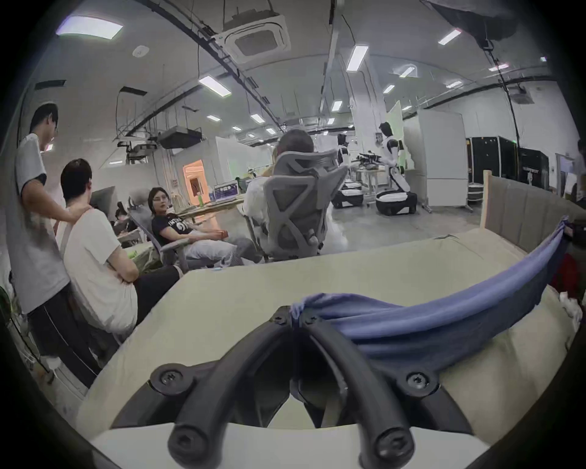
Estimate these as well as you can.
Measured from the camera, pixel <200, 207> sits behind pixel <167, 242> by 76cm.
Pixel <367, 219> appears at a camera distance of 265cm.
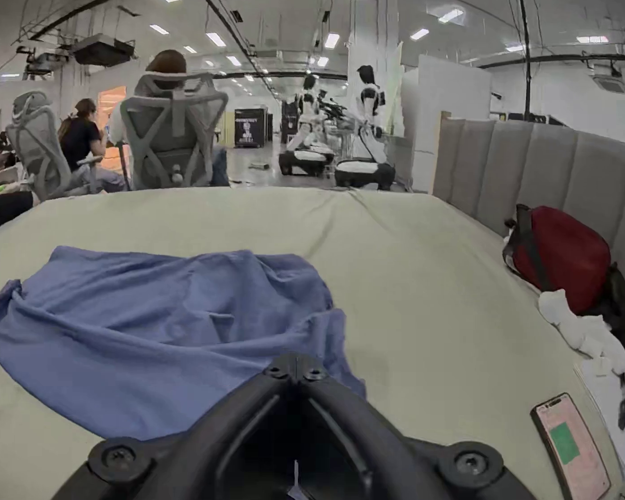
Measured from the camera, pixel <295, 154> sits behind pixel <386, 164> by 70cm.
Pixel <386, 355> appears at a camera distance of 28cm.
